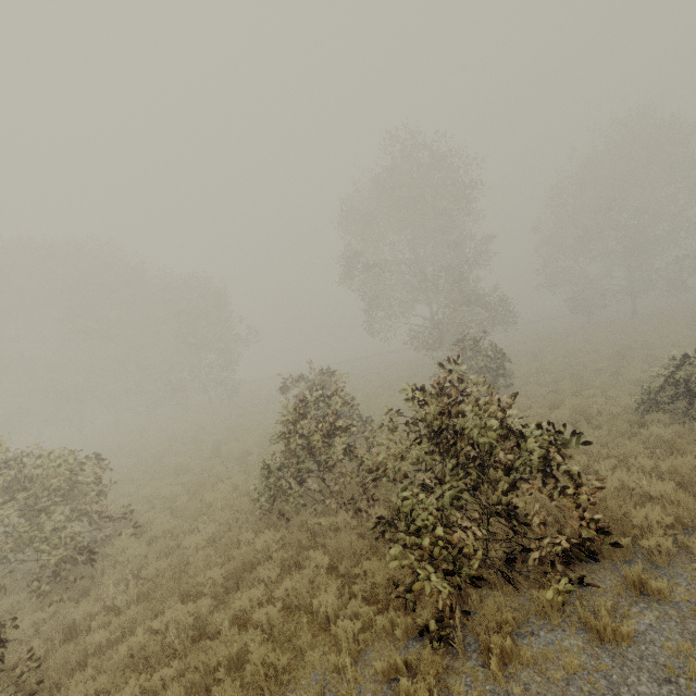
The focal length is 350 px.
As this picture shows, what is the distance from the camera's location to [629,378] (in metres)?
15.5

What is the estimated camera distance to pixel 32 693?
207 inches

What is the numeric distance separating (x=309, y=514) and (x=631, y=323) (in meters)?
34.5

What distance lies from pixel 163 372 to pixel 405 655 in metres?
31.0

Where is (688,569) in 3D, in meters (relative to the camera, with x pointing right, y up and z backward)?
(5.26, -3.41, -5.37)

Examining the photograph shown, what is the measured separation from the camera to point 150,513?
1063 centimetres

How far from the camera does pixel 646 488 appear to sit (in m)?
7.34

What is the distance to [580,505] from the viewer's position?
565 cm

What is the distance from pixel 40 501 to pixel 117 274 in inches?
1122

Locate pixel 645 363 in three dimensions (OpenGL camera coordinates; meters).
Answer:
(14.41, -0.76, -16.86)

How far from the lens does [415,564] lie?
4758 mm

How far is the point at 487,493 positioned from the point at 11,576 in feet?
34.6

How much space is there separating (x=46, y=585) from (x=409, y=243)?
1070 inches

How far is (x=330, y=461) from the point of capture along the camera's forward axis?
9.30m

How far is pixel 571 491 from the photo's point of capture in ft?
17.5

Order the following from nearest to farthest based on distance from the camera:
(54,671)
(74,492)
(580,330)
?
1. (54,671)
2. (74,492)
3. (580,330)

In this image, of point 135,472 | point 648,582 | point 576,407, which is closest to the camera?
point 648,582

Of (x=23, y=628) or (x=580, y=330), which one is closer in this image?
(x=23, y=628)

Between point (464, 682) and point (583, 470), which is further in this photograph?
point (583, 470)

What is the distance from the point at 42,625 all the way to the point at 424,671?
770cm

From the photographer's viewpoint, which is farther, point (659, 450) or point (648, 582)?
point (659, 450)
